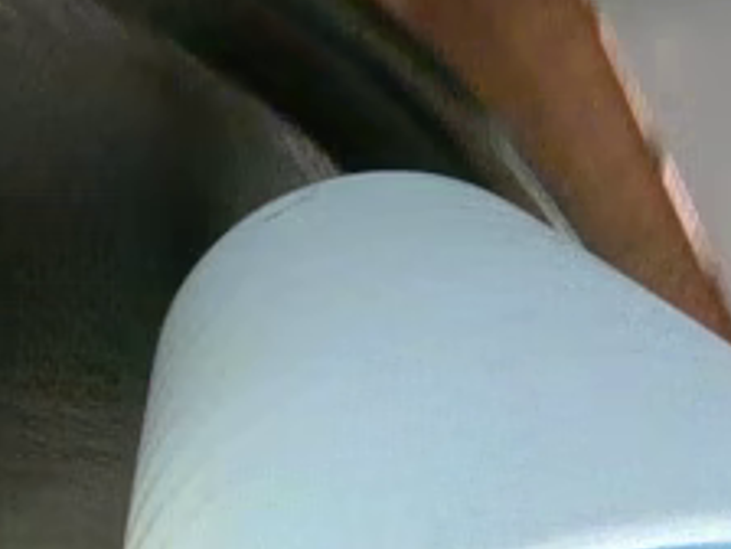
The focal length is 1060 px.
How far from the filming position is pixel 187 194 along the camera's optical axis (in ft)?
0.507

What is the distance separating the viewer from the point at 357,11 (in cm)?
15.1

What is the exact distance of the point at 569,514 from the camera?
7.5 cm

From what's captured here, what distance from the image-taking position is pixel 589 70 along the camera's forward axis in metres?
0.194

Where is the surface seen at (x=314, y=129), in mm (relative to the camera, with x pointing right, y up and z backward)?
(-8, 21, -161)

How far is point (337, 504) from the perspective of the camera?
3.25 inches

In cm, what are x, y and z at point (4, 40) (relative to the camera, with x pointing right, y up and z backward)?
(-4.8, 3.1, -13.7)

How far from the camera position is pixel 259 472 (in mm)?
92

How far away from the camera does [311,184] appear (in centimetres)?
16.5

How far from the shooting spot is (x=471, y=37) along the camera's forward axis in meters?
0.181

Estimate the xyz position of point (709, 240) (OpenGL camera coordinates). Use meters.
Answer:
(0.061, 0.006, -0.213)

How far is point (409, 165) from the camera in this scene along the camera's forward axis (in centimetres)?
16.6
